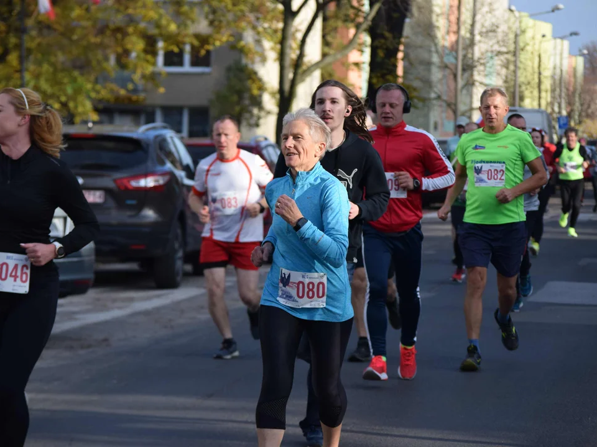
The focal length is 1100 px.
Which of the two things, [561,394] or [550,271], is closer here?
[561,394]

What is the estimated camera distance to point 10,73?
2556cm

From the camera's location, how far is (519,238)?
8.15 meters

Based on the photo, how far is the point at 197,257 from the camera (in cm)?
1534

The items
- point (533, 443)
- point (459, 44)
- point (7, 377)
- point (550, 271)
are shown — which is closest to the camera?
point (7, 377)

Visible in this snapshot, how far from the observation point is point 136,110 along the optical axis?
5182cm

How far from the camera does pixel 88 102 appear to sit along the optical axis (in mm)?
27135

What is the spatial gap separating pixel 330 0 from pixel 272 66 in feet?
87.2

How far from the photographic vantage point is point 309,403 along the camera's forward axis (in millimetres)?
5851

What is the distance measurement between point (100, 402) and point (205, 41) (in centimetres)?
2355

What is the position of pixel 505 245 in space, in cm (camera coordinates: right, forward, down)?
(153, 810, 16)

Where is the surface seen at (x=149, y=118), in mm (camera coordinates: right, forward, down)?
(-7077, 52160, -5009)

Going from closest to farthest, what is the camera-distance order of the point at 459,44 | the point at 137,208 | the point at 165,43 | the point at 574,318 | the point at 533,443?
the point at 533,443 < the point at 574,318 < the point at 137,208 < the point at 165,43 < the point at 459,44

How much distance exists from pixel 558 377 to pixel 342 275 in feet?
11.2

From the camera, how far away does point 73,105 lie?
87.3 feet

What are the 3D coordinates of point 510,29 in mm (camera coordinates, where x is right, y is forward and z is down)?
(12059, 62411, -11067)

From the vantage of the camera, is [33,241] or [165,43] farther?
[165,43]

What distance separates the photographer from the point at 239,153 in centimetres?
917

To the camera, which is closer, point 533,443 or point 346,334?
point 346,334

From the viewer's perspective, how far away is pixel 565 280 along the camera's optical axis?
46.2 feet

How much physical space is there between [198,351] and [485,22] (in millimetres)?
48936

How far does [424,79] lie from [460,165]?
46.1m

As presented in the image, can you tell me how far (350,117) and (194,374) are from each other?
2.61m
